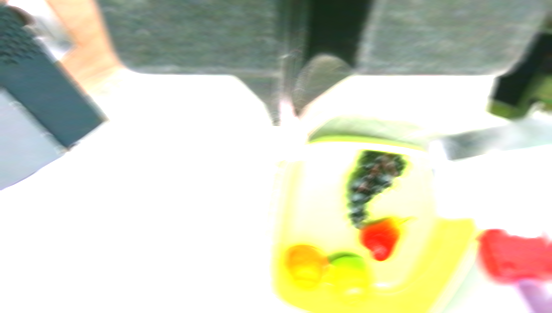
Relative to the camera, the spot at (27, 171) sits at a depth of 185 millimetres.
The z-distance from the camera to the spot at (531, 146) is 75 millimetres.
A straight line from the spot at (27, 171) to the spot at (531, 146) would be 257 millimetres long.
